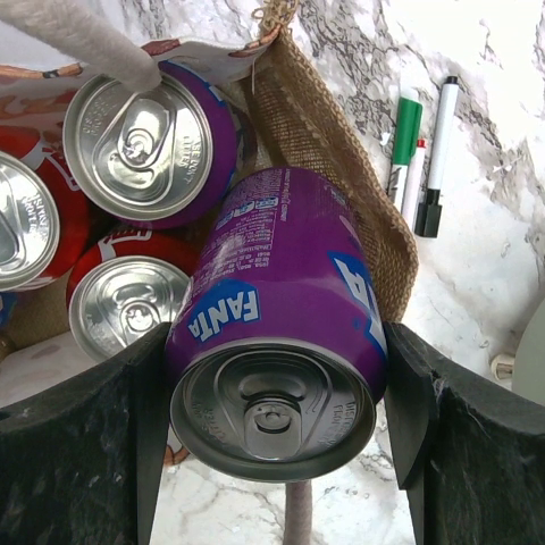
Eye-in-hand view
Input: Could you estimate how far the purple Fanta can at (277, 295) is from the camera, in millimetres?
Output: 112
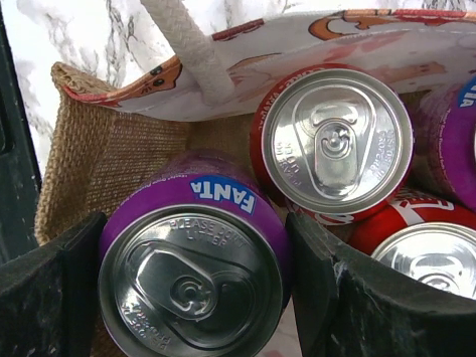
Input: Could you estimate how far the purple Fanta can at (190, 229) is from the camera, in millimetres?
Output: 115
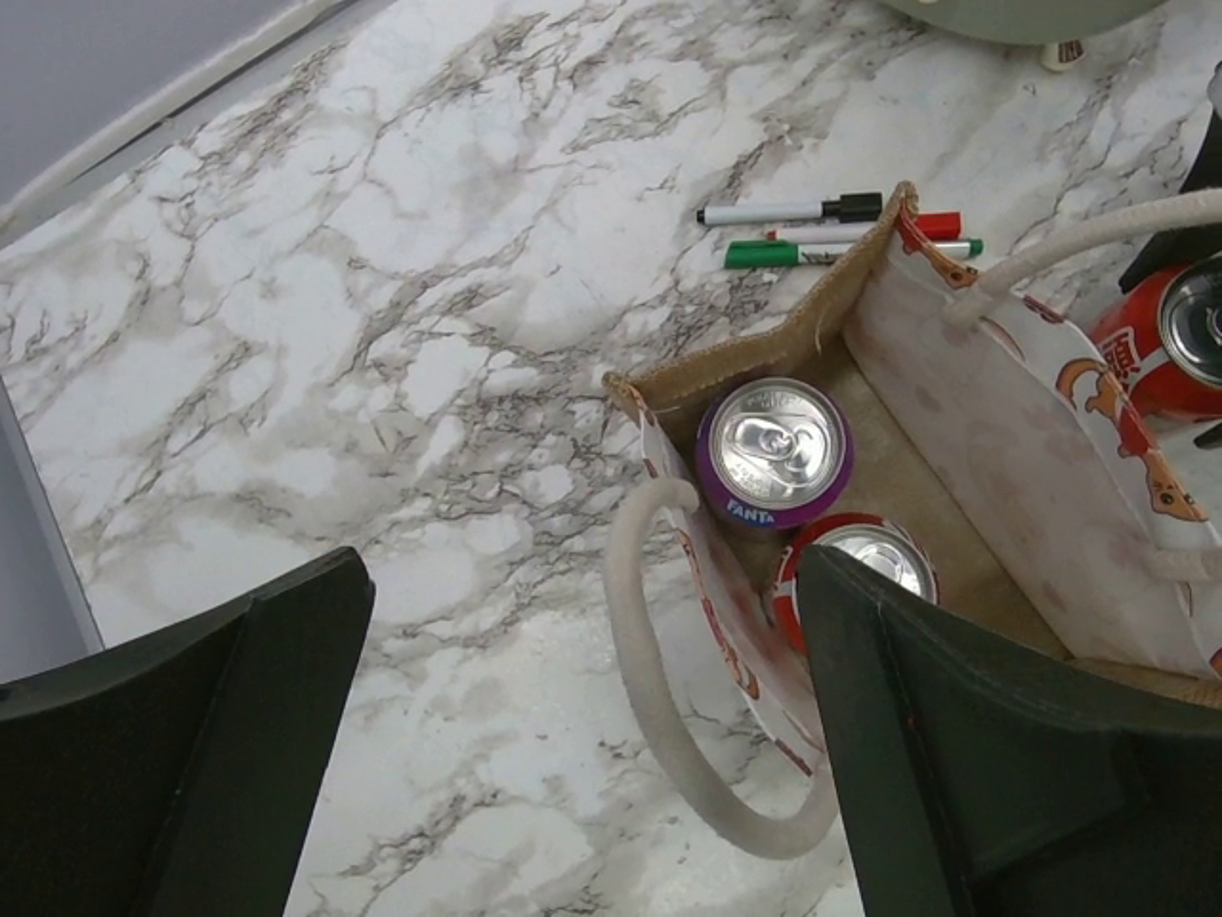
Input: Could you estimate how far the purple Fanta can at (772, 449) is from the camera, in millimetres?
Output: 301
